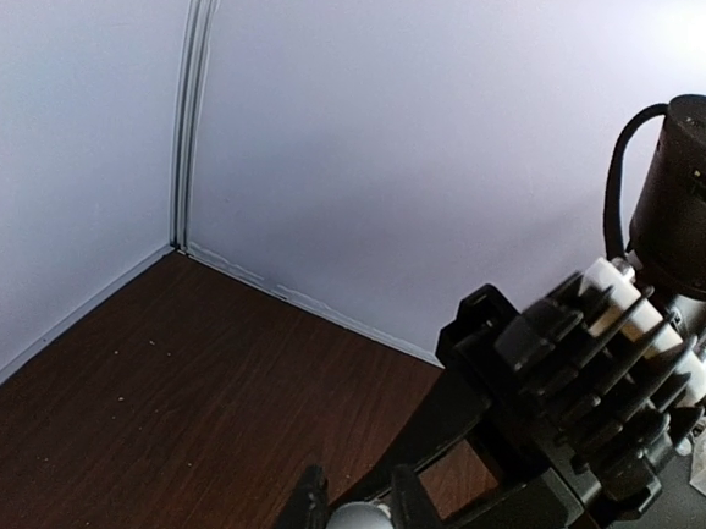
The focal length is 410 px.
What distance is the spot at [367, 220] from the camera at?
67.1 centimetres
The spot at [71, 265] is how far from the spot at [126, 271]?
14.4 centimetres
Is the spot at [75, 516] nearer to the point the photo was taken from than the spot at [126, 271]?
yes
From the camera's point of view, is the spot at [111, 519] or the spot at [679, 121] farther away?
the spot at [111, 519]
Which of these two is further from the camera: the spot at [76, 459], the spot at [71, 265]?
the spot at [71, 265]
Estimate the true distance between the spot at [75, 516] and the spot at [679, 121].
58.0 centimetres
